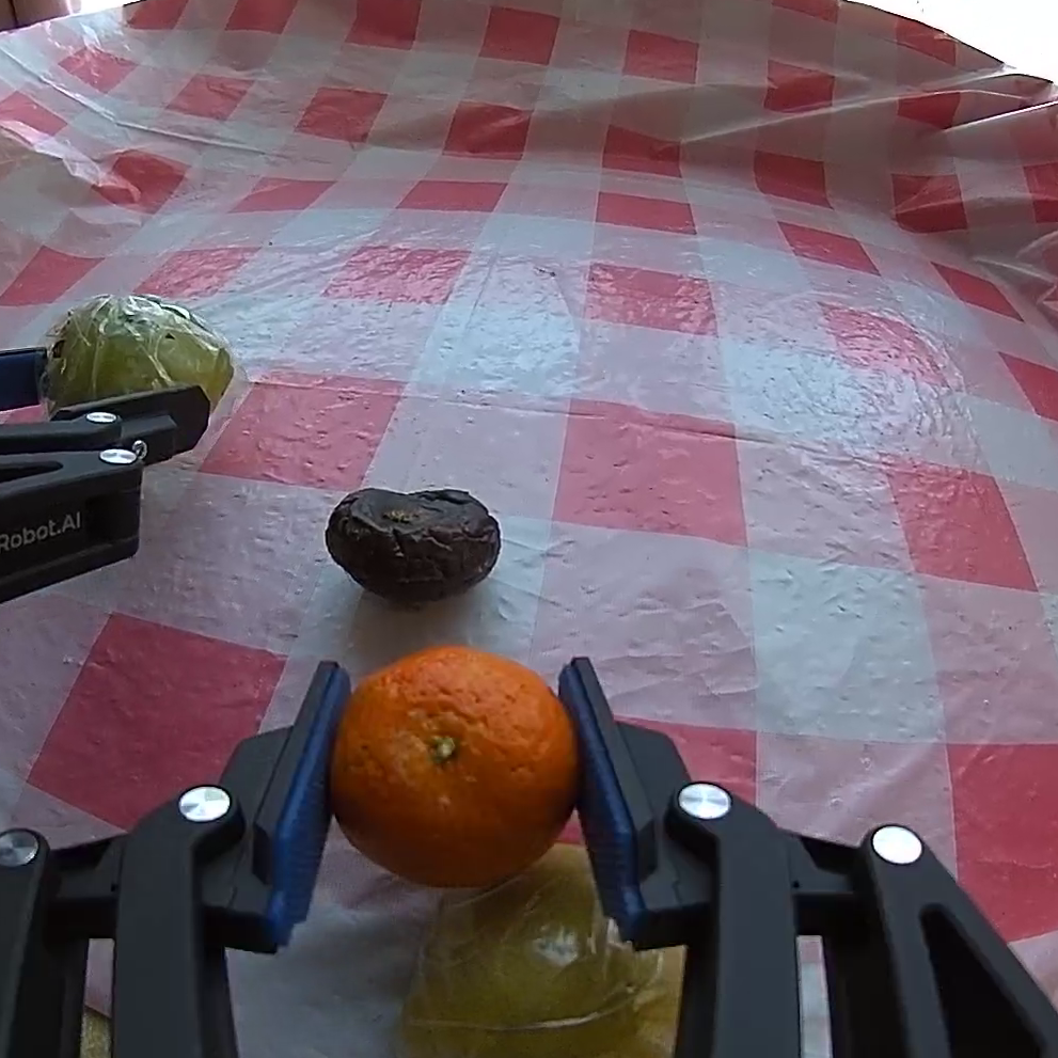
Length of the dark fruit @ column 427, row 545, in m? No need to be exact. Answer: 0.04 m
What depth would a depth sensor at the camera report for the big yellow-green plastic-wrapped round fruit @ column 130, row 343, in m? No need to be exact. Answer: 0.16 m
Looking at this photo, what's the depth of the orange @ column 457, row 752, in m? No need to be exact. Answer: 0.09 m
